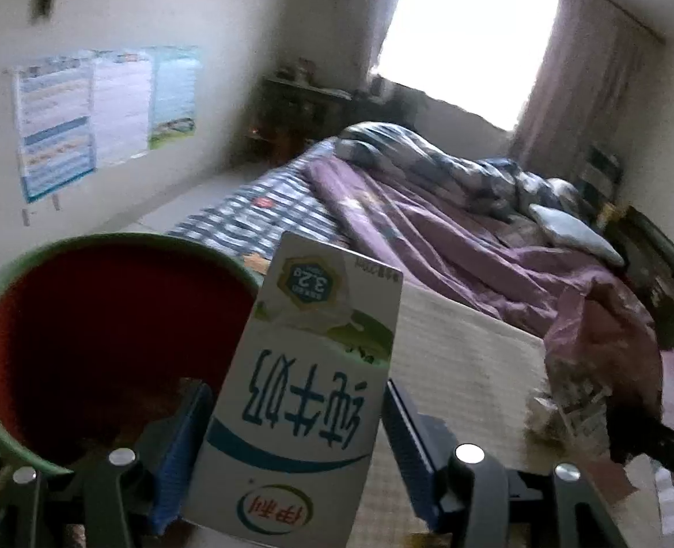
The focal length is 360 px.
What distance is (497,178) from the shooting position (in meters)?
1.61

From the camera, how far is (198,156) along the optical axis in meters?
2.13

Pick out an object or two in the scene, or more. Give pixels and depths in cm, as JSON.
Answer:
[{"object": "purple quilt", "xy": [444, 223], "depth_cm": 129.6}]

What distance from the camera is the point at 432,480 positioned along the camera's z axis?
69 mm

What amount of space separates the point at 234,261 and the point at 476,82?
2.88 metres

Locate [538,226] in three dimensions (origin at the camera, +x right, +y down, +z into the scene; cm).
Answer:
(96.0, -23.7, 148.5)

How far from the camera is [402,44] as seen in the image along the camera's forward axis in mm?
2396

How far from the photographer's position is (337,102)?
2575 millimetres

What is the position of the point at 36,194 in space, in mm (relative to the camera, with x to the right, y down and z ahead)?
(-1211, -358, 1043)

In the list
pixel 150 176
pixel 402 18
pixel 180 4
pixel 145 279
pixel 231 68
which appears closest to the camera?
pixel 145 279

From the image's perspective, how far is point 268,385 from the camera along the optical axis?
97 mm

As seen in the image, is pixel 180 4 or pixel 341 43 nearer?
pixel 180 4

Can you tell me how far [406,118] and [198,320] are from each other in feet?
9.11

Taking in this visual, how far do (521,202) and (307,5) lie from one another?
2.33 meters

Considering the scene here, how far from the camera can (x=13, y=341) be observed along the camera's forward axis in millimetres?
200

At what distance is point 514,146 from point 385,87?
1.14 meters

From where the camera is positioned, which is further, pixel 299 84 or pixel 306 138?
pixel 306 138

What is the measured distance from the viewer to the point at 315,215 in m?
1.27
